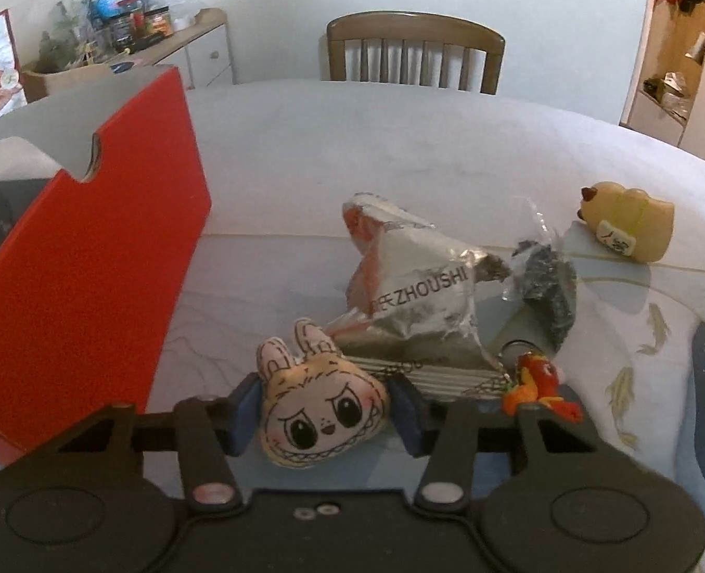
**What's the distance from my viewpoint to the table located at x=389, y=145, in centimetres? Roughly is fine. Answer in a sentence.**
The camera is 31 centimetres from the table located at x=389, y=145.

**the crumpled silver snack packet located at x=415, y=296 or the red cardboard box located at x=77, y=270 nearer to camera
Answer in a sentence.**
It's the red cardboard box.

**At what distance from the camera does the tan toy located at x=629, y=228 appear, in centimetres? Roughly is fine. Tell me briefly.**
Around 20 centimetres.

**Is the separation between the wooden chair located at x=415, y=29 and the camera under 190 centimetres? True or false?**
true

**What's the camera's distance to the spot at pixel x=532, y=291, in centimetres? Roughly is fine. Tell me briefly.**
Somewhere near 17 centimetres.

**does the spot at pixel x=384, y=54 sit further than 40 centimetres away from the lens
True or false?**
true

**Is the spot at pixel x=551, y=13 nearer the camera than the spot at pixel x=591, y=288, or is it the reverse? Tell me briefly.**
The spot at pixel x=591, y=288, I think.

